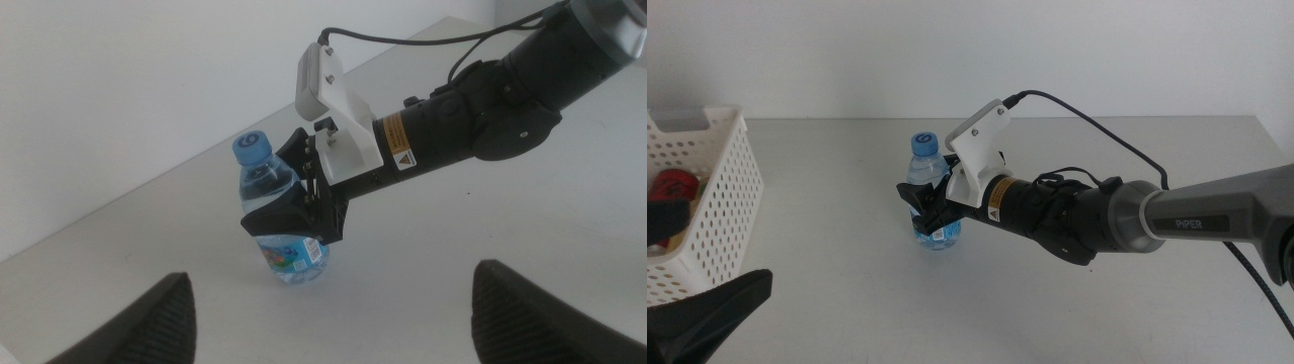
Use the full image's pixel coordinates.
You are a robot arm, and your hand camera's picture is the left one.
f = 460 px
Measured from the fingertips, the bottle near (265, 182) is 28.3cm away.
